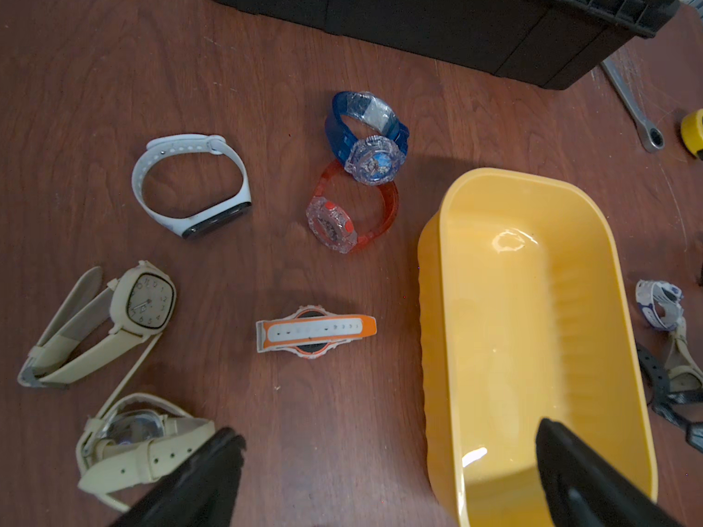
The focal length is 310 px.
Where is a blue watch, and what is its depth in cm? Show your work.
Location: (373, 156)
Edge pixels: (333, 98), (396, 173)
Apparent span = sqrt((396 - 333)^2 + (173 - 98)^2) = 98 px
Real span: about 7.0 cm
Depth = focal length * real span / apparent span = 310 * 7.0 / 98 = 22.1 cm
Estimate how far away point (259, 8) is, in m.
0.249
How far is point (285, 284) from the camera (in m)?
0.220
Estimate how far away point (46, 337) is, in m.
0.161
